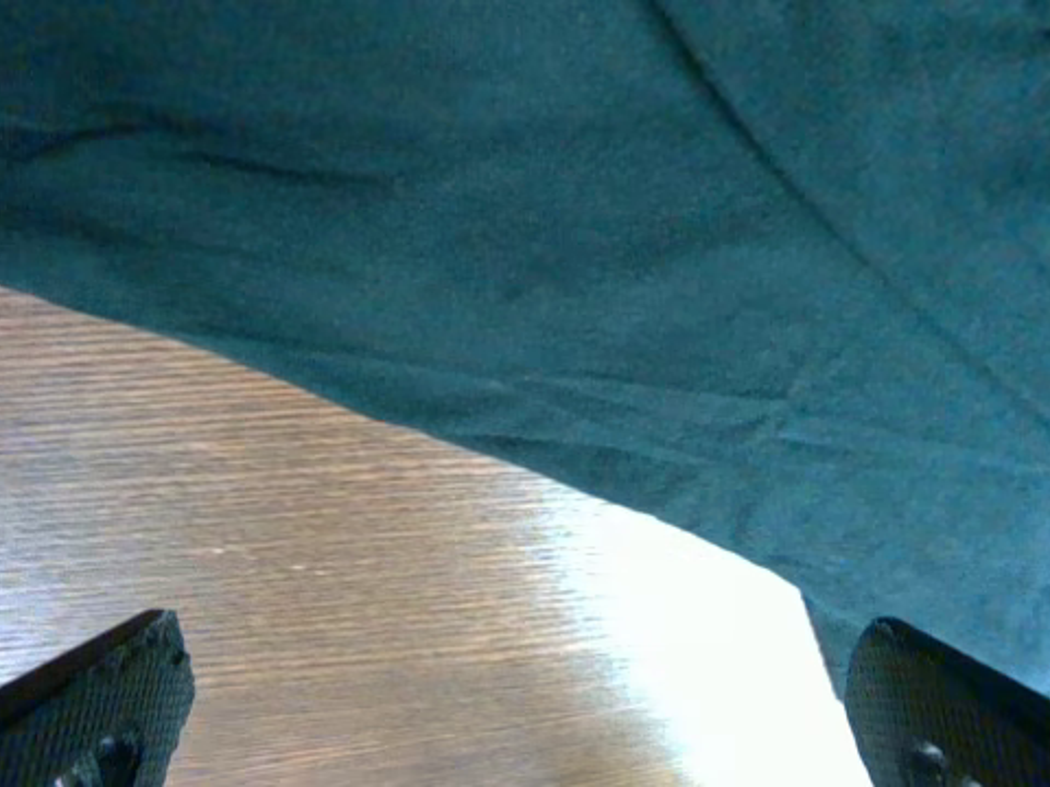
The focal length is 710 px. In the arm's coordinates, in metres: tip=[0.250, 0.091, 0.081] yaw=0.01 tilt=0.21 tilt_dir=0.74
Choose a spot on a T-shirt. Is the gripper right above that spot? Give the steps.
T-shirt: at (736, 252)
Spot straight below the gripper: (462, 425)
Error right in the image ≈ 0.070 m
Error up in the image ≈ 0.043 m
Image right, in the arm's axes = (cos(yaw), sin(yaw)) = (cos(0.01), sin(0.01)) = (1.000, 0.010)
Image up, in the arm's axes = (-sin(yaw), cos(yaw)) = (-0.010, 1.000)
Move = error right × image right + error up × image up = 0.070 × (1.000, 0.010) + 0.043 × (-0.010, 1.000) = (0.070, 0.044) m
Target = tip + move = (0.250, 0.091) + (0.070, 0.044) = (0.320, 0.135) m
Length of the move = √(0.070² + 0.044²) = 0.083 m
Lined up (within 0.02 m)? 0.083 ≥ 0.02, so no
